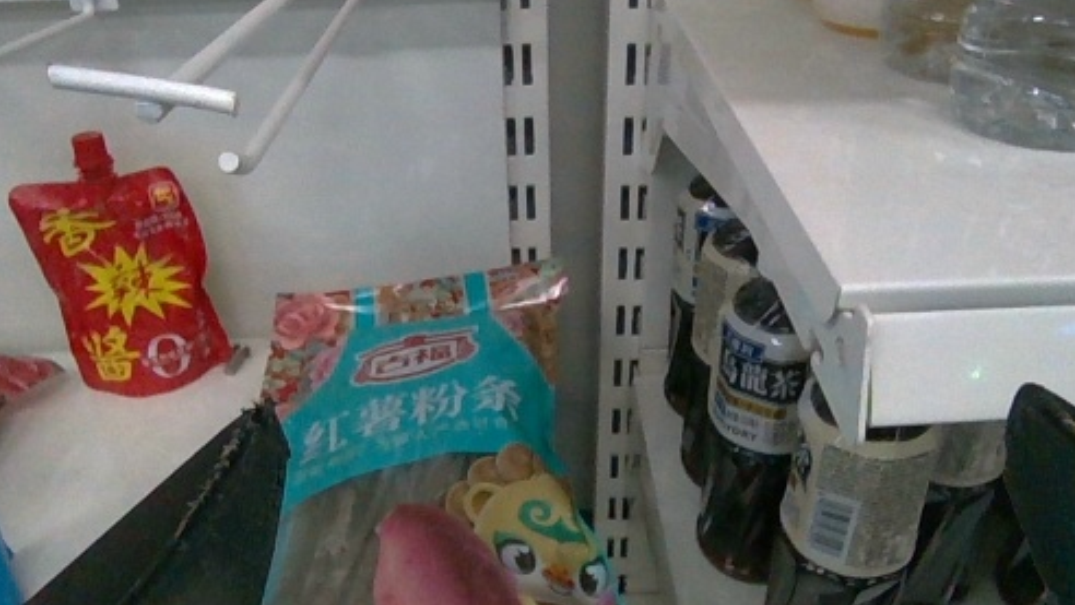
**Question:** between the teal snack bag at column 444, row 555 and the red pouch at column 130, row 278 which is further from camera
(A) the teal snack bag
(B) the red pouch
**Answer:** (B) the red pouch

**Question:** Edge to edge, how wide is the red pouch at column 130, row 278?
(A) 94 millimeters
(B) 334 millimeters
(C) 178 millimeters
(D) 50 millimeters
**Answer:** (A) 94 millimeters

